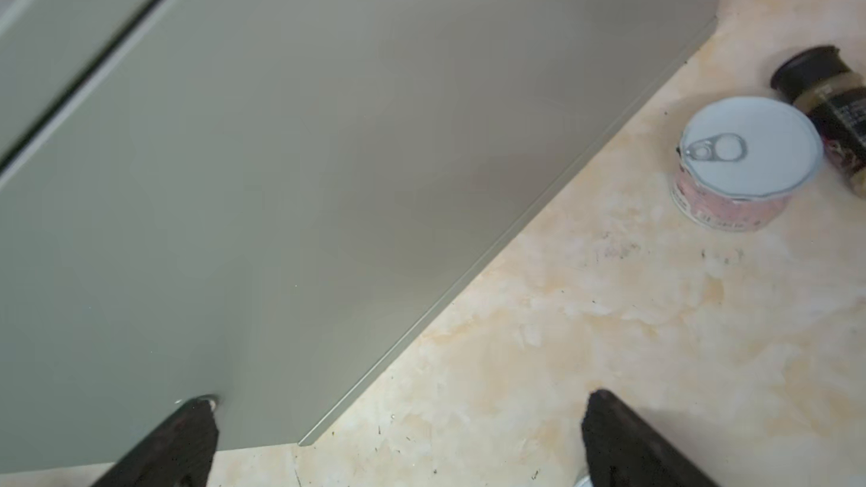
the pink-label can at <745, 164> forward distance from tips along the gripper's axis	7 inches
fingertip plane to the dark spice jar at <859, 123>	8 inches
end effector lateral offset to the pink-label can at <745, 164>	right: 9 inches
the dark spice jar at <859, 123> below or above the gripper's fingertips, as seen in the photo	above
